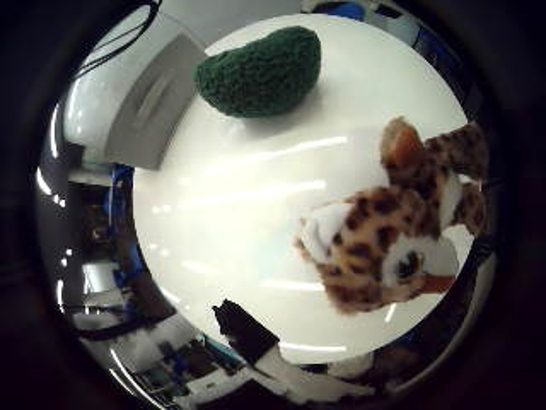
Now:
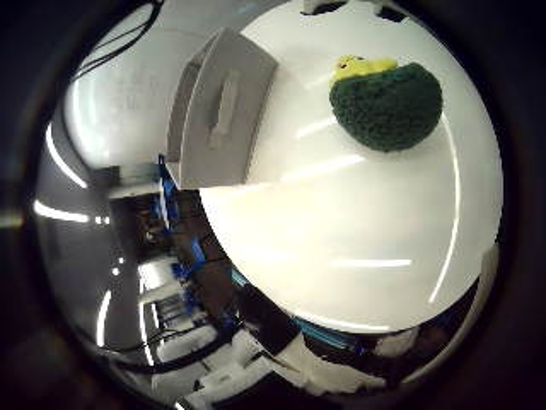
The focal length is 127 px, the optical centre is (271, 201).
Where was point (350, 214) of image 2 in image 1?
[222, 195]
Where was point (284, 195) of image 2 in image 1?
[178, 179]
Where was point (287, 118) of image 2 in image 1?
[200, 110]
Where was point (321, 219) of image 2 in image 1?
[199, 202]
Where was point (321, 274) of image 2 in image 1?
[200, 270]
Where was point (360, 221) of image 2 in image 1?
[230, 202]
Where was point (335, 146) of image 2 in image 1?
[222, 129]
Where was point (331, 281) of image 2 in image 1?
[210, 280]
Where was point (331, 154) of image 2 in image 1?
[217, 136]
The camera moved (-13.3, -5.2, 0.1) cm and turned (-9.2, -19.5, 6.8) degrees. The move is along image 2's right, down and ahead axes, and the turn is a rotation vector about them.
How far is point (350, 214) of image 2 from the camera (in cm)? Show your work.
In image 1: (222, 195)
Lens distortion: too large to triangulate
Depth by eye ≈ 17.8 cm
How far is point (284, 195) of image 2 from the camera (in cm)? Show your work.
In image 1: (178, 179)
Lens distortion: too large to triangulate
Depth by eye ≈ 25.3 cm
